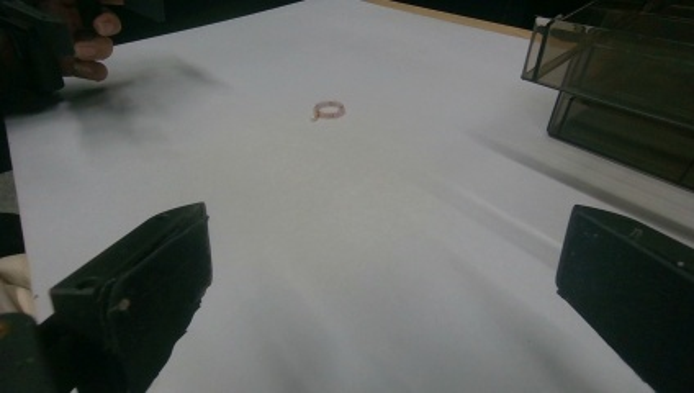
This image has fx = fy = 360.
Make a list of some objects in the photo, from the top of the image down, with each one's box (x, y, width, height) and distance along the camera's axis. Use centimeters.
1. clear plastic drawer box: [522, 0, 172, 190], 15.7 cm
2. pink ring: [313, 102, 32, 19], 31.3 cm

